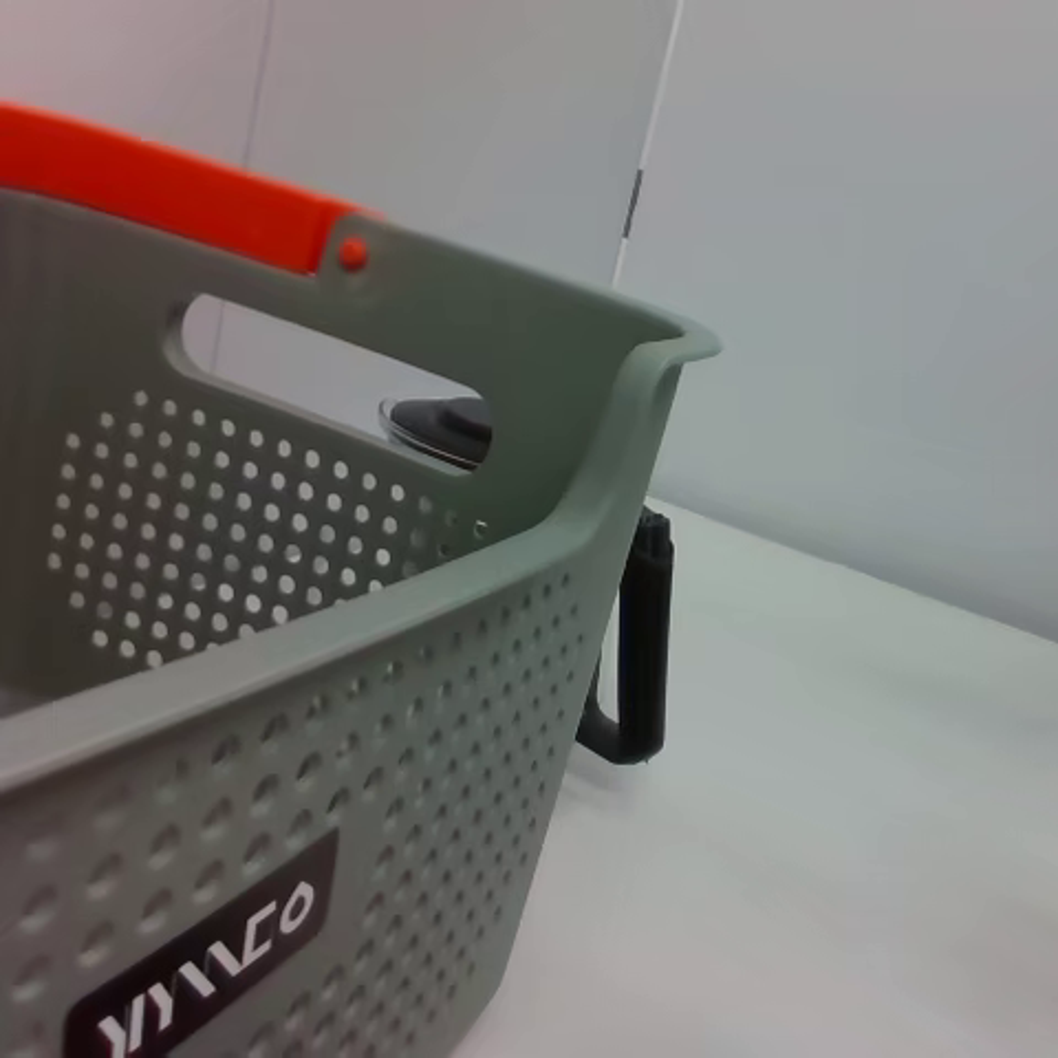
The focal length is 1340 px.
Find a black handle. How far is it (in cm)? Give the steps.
Position in the image: (629, 739)
Edges: (613, 763), (673, 544)
Apparent span = √((673 - 613)² + (763 - 544)²) = 227 px
Real span ≈ 8.0 cm
Depth = focal length × real span / apparent span = 1340 × 8.0 / 227 = 47.2 cm
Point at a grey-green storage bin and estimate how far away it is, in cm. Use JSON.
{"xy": [272, 838], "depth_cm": 20.5}
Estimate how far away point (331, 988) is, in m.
0.242
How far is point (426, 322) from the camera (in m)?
0.375
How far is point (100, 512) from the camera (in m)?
0.414
